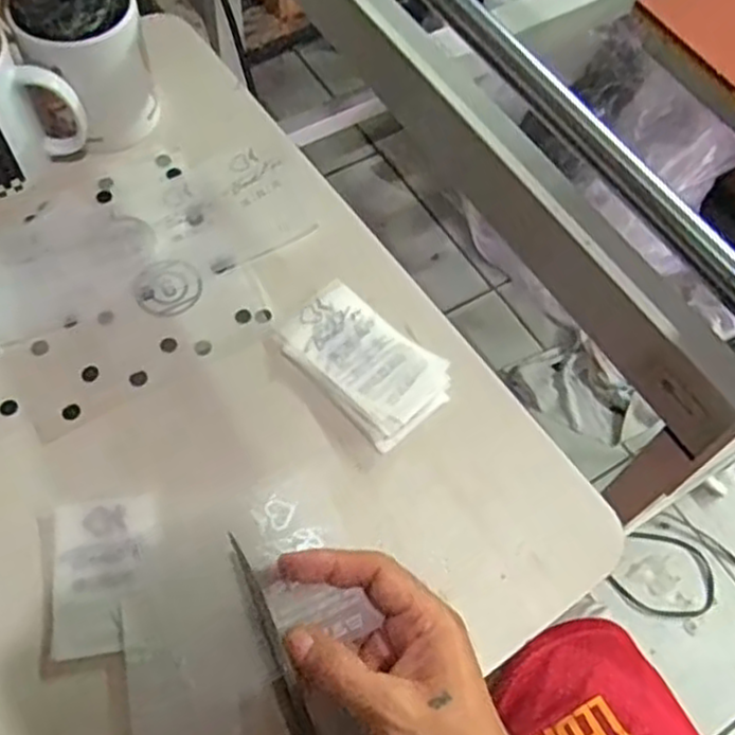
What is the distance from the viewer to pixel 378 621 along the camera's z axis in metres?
0.38

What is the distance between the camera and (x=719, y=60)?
1.920ft

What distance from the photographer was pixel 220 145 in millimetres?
569

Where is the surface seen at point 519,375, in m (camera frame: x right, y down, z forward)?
(0.264, 0.014, 1.349)

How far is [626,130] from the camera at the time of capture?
1.25 m

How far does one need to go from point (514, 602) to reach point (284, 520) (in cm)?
14.2

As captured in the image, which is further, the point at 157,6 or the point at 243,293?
the point at 157,6

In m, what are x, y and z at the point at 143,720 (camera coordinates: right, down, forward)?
(-0.115, 0.181, 0.397)

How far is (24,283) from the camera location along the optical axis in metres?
0.50

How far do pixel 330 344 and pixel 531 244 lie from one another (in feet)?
0.82

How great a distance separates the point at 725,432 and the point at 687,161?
77.2cm

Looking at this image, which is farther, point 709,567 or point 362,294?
point 709,567

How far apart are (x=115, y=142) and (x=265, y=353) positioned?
0.662 ft

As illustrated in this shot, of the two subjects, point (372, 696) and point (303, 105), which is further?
point (303, 105)

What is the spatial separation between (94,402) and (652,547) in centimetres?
100.0

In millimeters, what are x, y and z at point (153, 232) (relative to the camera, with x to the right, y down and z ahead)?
(-147, -93, 532)

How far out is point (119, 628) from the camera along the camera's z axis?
0.41 m

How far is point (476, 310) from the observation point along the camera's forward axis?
1400 millimetres

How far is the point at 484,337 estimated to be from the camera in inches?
54.48

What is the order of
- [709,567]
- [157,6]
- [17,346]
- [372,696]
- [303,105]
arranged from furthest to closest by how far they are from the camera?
[303,105] > [709,567] > [157,6] > [17,346] > [372,696]

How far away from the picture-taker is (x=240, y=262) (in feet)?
1.74

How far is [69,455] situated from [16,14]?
28.3cm

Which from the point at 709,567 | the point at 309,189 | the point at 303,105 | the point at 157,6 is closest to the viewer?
the point at 309,189
